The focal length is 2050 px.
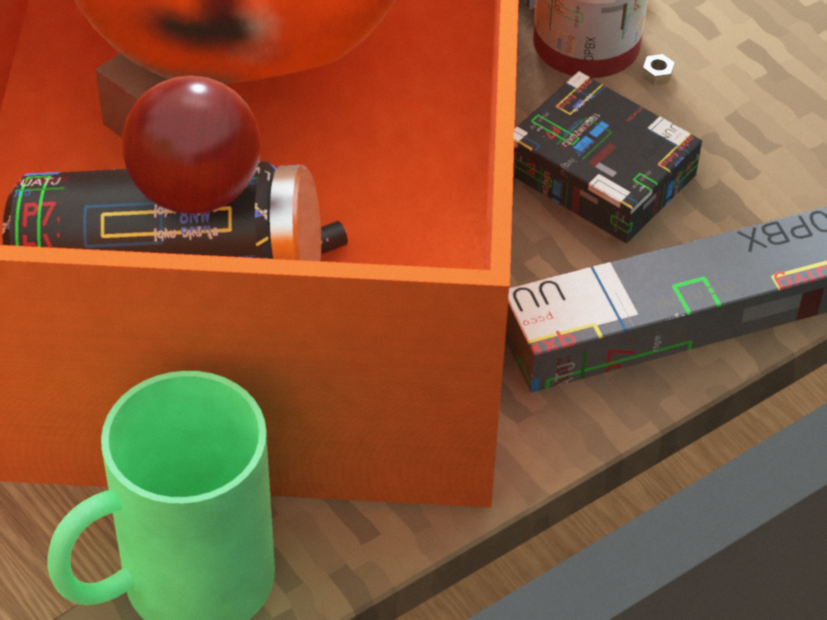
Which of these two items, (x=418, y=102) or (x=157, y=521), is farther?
(x=418, y=102)

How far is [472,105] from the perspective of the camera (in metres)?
1.20

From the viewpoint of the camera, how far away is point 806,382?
83.93 inches

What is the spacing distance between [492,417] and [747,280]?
0.19 meters

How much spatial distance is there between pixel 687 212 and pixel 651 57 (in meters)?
0.12

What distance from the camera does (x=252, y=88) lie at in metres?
1.20

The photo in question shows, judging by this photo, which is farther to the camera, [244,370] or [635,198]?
[635,198]

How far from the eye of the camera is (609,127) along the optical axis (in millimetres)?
1152

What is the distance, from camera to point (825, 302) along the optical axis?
109.8 cm

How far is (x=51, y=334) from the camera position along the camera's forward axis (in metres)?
0.93

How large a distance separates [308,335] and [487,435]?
10.8cm

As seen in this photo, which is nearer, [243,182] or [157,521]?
[157,521]

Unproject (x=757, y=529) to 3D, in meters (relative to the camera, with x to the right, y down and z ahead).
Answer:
(0.089, 0.056, 0.529)

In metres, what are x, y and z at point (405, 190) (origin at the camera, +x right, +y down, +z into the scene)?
(-0.005, -0.067, 1.153)

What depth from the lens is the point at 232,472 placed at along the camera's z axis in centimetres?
97.9

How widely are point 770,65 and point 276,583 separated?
460 mm

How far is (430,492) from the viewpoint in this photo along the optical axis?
101.4cm
